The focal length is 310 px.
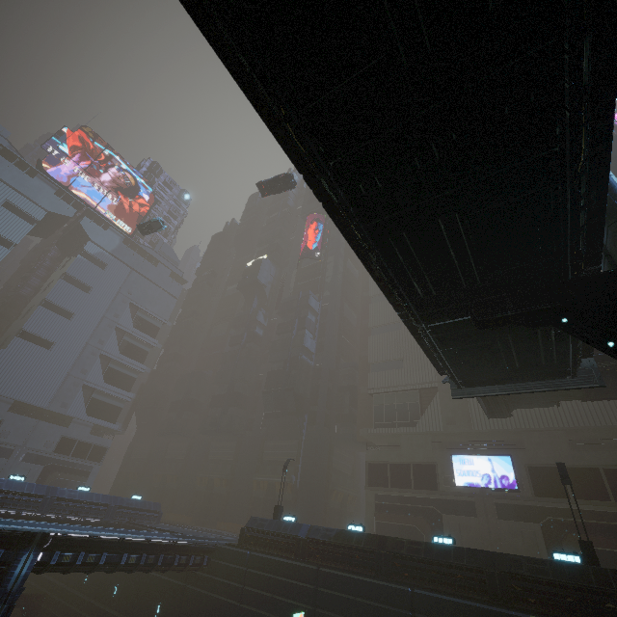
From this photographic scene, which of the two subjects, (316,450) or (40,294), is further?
(40,294)

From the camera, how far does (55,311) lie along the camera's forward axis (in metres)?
53.4

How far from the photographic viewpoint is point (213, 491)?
4594 centimetres

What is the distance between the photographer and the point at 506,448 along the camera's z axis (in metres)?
29.9

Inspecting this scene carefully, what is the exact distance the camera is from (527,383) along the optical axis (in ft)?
43.9

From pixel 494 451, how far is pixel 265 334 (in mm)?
40855

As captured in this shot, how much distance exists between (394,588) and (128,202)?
261 feet

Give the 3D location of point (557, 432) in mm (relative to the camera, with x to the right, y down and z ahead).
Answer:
(22972, 11419, 28438)

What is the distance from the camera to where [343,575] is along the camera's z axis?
1869cm

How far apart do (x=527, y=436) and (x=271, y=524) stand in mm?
24916

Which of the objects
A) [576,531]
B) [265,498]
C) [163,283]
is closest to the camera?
[576,531]

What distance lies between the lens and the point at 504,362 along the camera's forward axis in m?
12.2

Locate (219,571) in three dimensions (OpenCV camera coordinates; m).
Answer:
(-6.71, 19.77, 23.22)

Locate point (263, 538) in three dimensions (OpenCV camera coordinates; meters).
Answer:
(-3.42, 17.53, 23.52)

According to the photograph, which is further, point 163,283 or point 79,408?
point 163,283

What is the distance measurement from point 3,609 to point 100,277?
186ft

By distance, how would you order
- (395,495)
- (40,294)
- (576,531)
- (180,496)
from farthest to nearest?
(40,294), (180,496), (395,495), (576,531)

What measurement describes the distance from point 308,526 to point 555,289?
902 inches

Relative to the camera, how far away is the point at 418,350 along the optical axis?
133 ft

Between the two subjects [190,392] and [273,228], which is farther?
[273,228]

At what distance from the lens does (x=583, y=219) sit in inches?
287

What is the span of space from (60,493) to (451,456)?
1501 inches

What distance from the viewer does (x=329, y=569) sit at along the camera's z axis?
1966 cm
